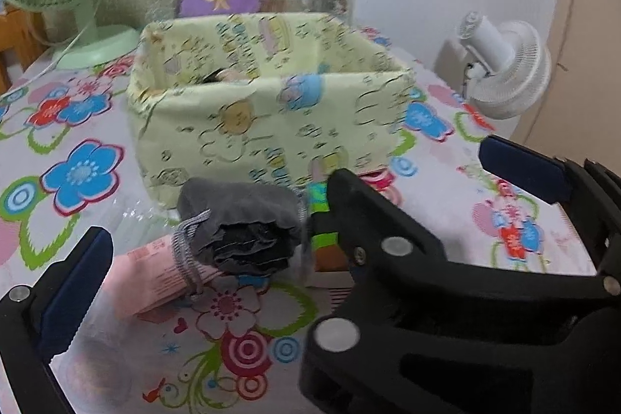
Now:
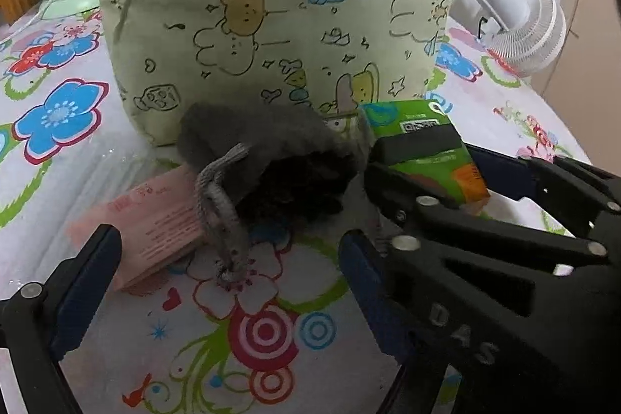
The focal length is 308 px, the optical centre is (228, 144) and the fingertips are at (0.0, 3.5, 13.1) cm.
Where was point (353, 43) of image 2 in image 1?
[323, 133]
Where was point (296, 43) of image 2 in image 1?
[277, 136]
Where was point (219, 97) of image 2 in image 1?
[214, 176]
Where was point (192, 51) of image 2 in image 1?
[198, 146]
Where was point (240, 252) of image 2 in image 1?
[231, 293]
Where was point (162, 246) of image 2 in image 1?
[168, 286]
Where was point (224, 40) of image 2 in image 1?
[222, 138]
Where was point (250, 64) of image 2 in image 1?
[241, 153]
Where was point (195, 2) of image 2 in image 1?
[200, 113]
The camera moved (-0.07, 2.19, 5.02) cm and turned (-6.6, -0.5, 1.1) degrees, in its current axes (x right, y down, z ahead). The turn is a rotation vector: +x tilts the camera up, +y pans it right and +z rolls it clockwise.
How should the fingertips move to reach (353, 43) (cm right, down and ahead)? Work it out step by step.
Match in image 1: (323, 133)
Lens distortion: too large to triangulate
Estimated depth ≈ 14.5 cm
Right of the camera ≈ 6.5 cm
Down from the camera ≈ -5.3 cm
Offset = (right, down, depth) - fingertips = (6.5, -5.3, 14.5) - (0.0, 3.5, 13.1) = (6.5, -8.8, 1.4) cm
Between the fingers? no
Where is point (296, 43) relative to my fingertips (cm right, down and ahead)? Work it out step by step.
Match in image 1: (277, 136)
Lens distortion: too large to triangulate
Estimated depth ≈ 14.1 cm
Right of the camera ≈ 3.3 cm
Down from the camera ≈ -4.9 cm
Offset = (right, down, depth) - fingertips = (3.3, -4.9, 14.1) - (0.0, 3.5, 13.1) = (3.3, -8.4, 1.0) cm
Between the fingers? no
